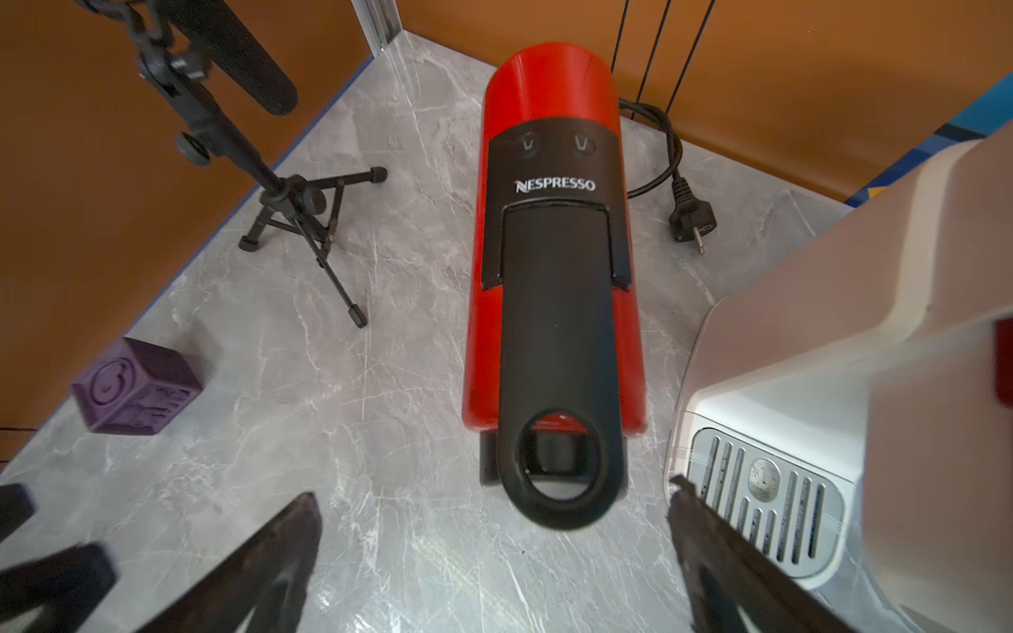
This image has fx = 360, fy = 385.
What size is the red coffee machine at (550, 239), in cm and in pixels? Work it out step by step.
Real span ~ 21.0 cm
Edge pixels: (547, 44), (555, 528)
Span in the image = sqrt((555 - 547)**2 + (528 - 44)**2) = 484 px
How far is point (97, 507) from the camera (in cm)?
32.3
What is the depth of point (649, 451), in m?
0.298
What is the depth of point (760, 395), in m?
0.225
